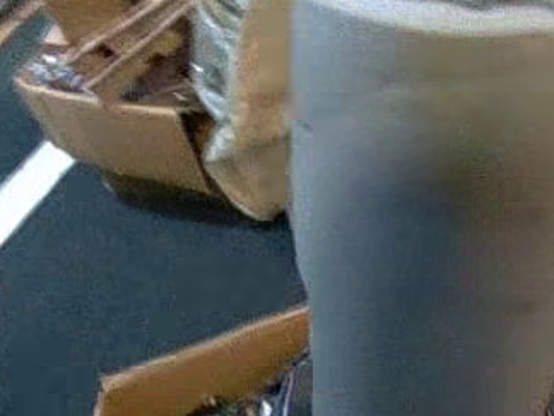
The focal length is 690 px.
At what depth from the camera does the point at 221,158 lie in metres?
0.947

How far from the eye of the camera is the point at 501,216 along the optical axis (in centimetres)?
5.9

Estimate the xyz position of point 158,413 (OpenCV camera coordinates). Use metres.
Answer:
(-0.175, 0.304, 1.025)

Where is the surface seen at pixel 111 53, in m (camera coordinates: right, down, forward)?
(-0.290, -0.269, 1.300)

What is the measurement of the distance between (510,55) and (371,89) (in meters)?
0.011

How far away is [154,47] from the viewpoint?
1248 millimetres

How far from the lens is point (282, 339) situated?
95.1 centimetres

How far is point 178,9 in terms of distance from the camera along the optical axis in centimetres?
120.2

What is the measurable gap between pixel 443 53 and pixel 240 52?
2.890 feet

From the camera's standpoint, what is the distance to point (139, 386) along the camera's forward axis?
987 millimetres

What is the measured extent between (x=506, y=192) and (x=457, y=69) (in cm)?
1.1

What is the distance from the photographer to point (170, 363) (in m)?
0.971

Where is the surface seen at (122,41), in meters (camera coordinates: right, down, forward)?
(-0.266, -0.285, 1.273)

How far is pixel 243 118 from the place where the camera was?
92.3 centimetres

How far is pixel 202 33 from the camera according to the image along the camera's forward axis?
42.69 inches
